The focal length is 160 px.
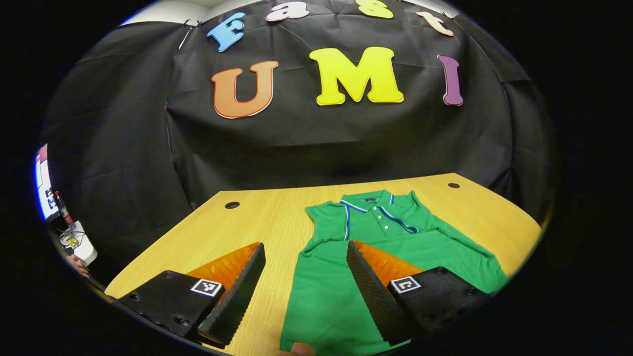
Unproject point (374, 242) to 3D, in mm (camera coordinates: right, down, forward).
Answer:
(121, 142, 280)

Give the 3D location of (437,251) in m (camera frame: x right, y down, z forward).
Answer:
(0.232, 0.153, 0.201)

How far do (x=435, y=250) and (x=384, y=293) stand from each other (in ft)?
0.83

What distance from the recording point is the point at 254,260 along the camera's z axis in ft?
0.32

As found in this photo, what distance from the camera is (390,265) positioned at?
90 millimetres

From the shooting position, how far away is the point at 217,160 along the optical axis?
0.55m

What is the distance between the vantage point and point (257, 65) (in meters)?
0.39

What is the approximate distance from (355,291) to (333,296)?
0.111 ft

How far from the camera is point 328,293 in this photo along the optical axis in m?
0.18

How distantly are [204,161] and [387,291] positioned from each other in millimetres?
727

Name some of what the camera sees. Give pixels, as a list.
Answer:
- short-sleeved polo shirt (409,248)

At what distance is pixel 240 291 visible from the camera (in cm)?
6.4

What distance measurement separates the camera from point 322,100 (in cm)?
43.2

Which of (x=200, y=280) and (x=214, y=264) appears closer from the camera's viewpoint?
(x=200, y=280)

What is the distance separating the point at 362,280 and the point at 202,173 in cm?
73.2

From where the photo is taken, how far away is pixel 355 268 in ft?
0.36
